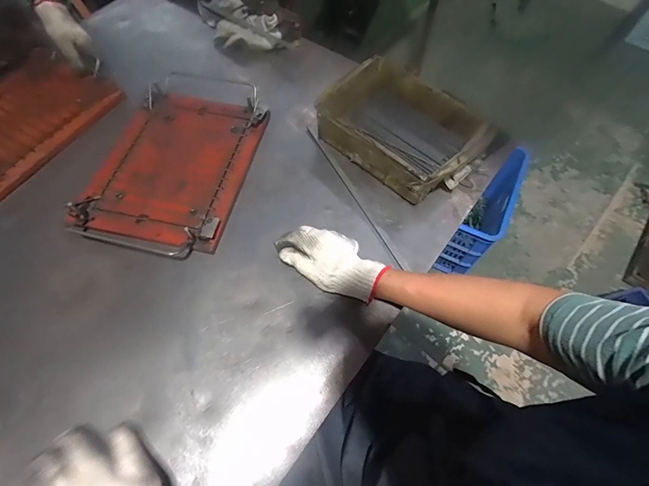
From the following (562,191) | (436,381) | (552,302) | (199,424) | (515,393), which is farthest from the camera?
(562,191)

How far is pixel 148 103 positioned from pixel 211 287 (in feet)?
1.287

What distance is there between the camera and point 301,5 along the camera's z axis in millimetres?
1826

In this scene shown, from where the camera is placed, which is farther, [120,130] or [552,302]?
[120,130]

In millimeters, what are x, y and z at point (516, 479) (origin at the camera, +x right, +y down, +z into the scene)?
(140, 173, 253)

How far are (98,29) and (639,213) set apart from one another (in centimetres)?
179.1

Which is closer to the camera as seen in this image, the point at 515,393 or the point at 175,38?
the point at 175,38

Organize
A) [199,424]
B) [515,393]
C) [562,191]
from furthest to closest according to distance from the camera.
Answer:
[562,191] → [515,393] → [199,424]

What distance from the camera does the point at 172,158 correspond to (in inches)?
23.68

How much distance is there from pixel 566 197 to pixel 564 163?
7.13 inches

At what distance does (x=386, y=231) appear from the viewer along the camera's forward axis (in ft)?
1.777

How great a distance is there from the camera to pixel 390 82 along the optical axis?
636 mm

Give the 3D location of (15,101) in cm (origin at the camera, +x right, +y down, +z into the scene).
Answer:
(-59.2, -27.1, 66.6)

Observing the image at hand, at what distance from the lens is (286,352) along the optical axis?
473mm

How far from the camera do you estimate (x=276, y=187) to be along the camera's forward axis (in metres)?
0.582

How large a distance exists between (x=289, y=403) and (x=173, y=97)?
58.0 cm

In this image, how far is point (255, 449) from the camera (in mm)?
419

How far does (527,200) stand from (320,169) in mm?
1171

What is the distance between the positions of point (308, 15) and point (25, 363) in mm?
1996

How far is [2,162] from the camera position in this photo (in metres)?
0.599

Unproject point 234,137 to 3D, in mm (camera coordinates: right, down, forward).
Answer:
(-160, -189, 619)

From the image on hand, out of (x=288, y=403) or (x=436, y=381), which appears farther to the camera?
(x=436, y=381)

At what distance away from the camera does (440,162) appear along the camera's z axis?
1.960ft
